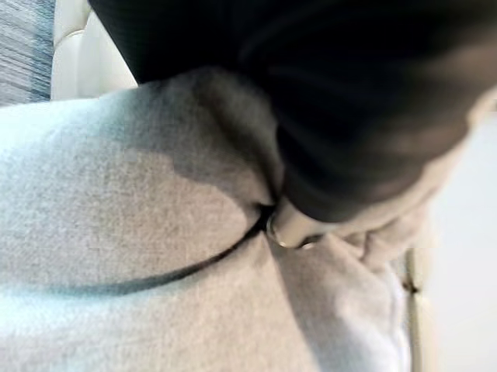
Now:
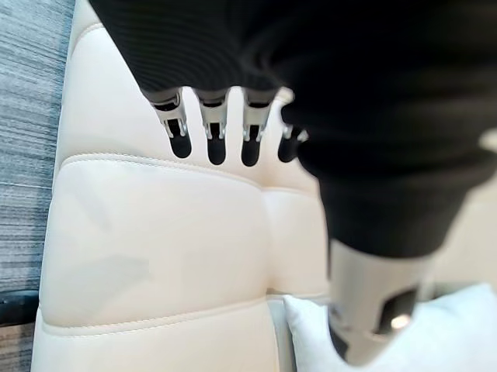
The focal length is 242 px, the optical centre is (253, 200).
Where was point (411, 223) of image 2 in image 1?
on the gripper
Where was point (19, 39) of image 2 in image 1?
out of view
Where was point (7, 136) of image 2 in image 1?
out of view
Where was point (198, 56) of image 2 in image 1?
on the gripper
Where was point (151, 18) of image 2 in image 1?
on the gripper
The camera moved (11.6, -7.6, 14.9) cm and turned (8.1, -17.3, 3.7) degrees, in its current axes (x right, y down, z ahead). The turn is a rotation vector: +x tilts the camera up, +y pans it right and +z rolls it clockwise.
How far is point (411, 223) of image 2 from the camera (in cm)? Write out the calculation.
In image 1: it moves with the camera, so can't triangulate
Depth by eye ≈ 4.8 cm
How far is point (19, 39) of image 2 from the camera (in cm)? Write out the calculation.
In image 1: out of view, so can't triangulate
Depth by eye ≈ 53.6 cm
